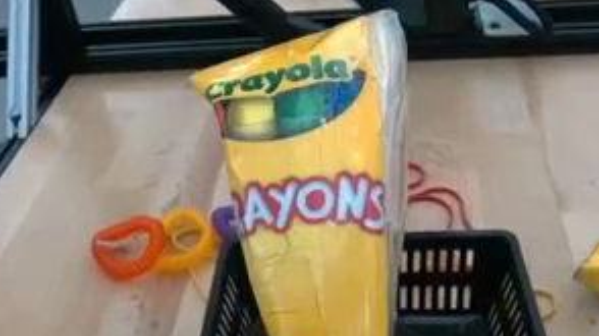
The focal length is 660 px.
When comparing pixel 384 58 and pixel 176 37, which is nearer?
pixel 384 58

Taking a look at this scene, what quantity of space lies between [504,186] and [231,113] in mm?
387

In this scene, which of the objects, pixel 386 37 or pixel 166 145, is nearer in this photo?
pixel 386 37

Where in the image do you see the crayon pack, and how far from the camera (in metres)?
[312, 255], 0.092 metres

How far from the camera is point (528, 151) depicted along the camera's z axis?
49.0cm

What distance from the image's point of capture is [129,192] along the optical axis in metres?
0.491

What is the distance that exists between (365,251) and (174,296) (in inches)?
12.89

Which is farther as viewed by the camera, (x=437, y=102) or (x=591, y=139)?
(x=437, y=102)

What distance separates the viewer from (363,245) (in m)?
0.094

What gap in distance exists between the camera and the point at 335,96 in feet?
0.339

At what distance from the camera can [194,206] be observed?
0.471 metres

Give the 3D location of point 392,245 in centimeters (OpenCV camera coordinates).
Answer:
(1.3, 1.1, 9.7)

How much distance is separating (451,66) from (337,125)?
1.701 feet

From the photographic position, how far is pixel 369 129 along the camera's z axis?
0.333 feet

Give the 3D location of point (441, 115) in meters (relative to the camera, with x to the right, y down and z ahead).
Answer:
(0.111, -0.041, 0.537)

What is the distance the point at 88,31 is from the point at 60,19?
50mm

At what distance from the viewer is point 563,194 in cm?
44.9

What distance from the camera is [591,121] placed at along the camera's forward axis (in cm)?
51.3

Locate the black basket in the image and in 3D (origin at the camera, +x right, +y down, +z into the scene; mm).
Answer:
[475,304], at (96, 75, 362)
